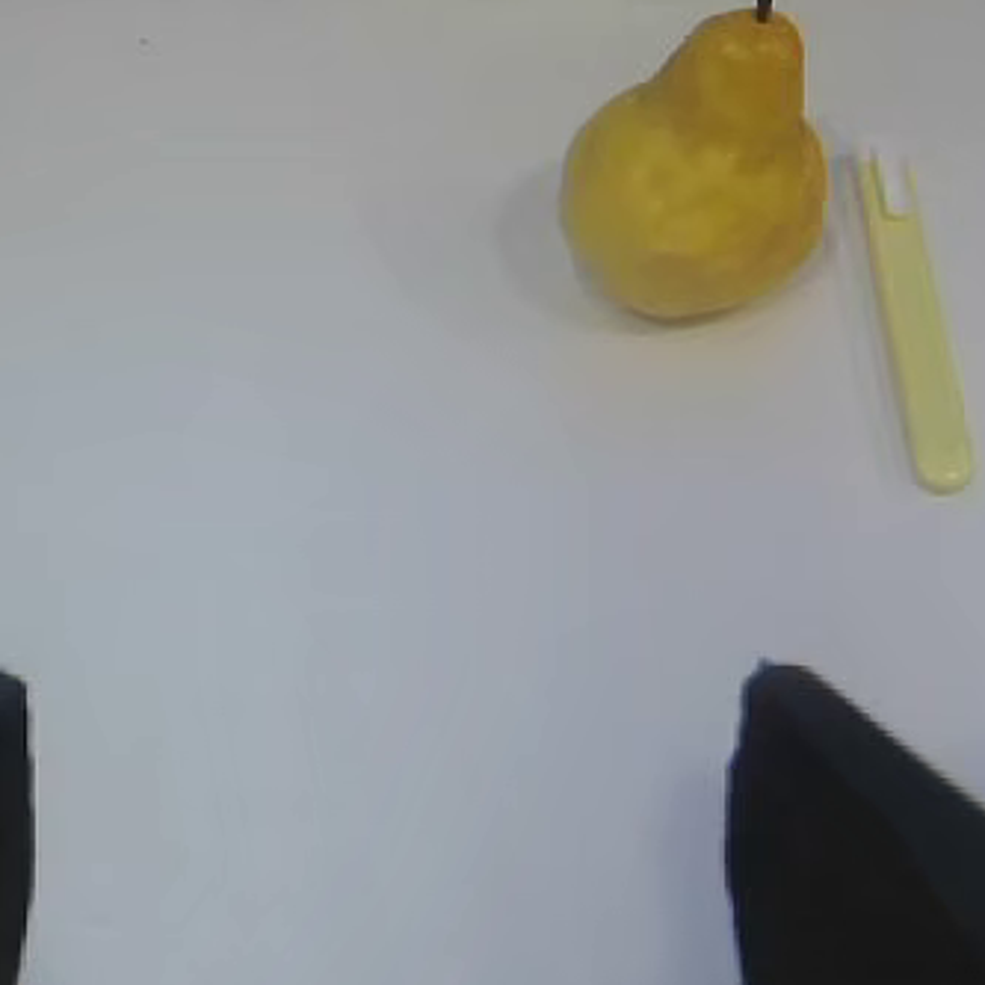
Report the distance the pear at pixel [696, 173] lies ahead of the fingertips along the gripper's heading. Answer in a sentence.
In the pointing direction, the distance still to close between the jaws and the pear at pixel [696, 173] is 28.8 cm.
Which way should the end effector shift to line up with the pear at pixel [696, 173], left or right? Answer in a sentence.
To grasp the pear at pixel [696, 173], the jaws have to slide right.
